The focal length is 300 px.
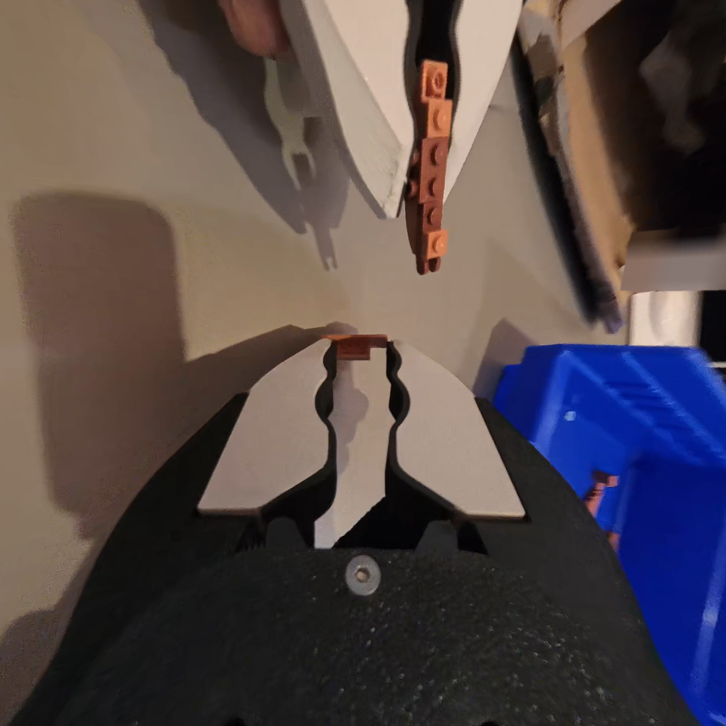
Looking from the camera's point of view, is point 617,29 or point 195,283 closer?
point 195,283

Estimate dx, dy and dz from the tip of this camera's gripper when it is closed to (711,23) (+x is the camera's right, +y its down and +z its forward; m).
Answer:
(0.334, -0.317, 0.147)

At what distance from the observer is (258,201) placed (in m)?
0.146

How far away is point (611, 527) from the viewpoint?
13.26 inches

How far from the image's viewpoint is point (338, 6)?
0.216 ft

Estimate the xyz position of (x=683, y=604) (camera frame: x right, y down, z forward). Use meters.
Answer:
(0.300, 0.226, 0.285)

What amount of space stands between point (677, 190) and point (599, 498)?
0.355 m

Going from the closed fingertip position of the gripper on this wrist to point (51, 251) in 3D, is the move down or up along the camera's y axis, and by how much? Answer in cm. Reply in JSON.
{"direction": "up", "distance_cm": 3.3}

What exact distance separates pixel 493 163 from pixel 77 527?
30.8 cm

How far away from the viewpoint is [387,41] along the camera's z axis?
0.073 meters

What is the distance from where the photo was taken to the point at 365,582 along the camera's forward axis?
0.052m

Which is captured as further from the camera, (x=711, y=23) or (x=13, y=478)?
(x=711, y=23)

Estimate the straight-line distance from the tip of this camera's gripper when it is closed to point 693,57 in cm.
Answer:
45.0

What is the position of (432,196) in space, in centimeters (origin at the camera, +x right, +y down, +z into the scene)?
(2.1, -5.1, 9.3)

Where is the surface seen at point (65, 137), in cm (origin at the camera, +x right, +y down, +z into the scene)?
(-11.0, -8.3, 11.2)

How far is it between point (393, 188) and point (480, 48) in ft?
0.136

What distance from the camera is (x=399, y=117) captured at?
8.0 centimetres

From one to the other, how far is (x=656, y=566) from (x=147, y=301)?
1.592ft

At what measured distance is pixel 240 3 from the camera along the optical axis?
0.079 m

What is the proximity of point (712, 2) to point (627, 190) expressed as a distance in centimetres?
17.6

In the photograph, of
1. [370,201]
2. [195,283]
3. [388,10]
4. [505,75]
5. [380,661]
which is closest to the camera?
[380,661]

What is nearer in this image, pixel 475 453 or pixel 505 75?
pixel 475 453

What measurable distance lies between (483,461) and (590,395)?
21.6 cm

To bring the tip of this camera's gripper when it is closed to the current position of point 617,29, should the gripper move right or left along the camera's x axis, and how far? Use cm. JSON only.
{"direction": "right", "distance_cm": 23.1}

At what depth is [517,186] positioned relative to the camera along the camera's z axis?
231 millimetres

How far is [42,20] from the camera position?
0.355 feet

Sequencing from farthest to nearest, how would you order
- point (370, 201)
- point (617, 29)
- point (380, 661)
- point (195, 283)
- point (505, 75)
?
1. point (617, 29)
2. point (505, 75)
3. point (195, 283)
4. point (370, 201)
5. point (380, 661)
